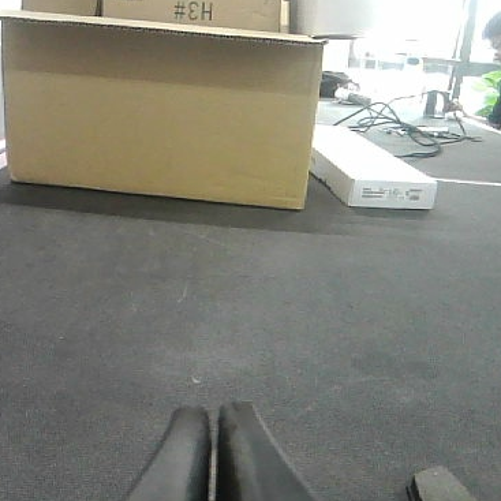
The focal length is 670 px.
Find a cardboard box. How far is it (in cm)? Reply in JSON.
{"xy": [123, 105], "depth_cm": 98.2}
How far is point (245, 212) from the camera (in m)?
0.993
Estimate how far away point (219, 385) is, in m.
0.506
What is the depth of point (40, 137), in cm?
101.1
